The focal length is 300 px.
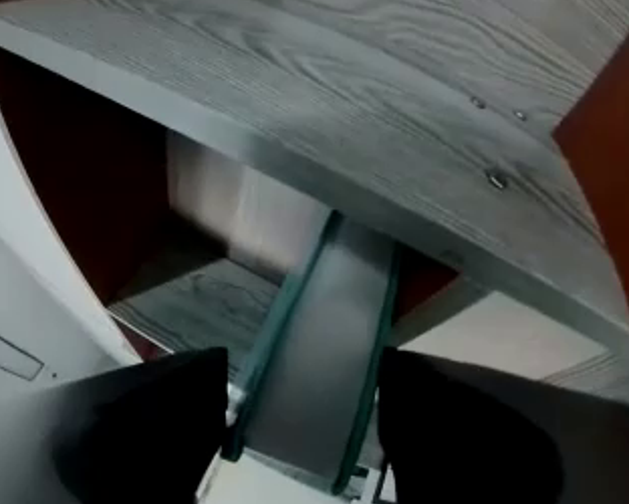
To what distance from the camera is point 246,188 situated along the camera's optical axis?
270mm

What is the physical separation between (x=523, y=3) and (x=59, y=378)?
13.732ft

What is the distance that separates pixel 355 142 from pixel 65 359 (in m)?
3.942

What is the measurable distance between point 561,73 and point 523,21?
0.113 ft

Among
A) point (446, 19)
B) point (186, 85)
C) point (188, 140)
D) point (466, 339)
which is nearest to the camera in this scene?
point (186, 85)

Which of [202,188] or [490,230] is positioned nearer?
[490,230]

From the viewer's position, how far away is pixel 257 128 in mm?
65

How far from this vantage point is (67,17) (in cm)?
6.9

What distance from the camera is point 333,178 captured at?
0.067 meters

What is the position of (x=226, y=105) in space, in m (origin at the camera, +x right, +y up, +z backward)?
(-0.021, 0.035, -0.066)

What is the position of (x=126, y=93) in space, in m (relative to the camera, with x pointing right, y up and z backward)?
(-0.050, 0.041, -0.065)

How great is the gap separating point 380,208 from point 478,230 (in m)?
0.027

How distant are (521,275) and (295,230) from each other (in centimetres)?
23.3

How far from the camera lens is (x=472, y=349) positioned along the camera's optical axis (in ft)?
1.164

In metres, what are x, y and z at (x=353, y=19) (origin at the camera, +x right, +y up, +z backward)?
(0.023, 0.124, -0.133)

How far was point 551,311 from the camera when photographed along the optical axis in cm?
7.4

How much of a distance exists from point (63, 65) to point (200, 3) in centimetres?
7.2

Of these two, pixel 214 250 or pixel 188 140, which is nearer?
pixel 188 140

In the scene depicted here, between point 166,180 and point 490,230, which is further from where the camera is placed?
point 166,180

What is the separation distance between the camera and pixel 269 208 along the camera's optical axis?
11.05 inches

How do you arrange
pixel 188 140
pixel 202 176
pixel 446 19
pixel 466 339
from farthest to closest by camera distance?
pixel 466 339, pixel 202 176, pixel 188 140, pixel 446 19

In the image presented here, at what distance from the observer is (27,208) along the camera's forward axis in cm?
64.7

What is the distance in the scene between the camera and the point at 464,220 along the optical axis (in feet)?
0.234
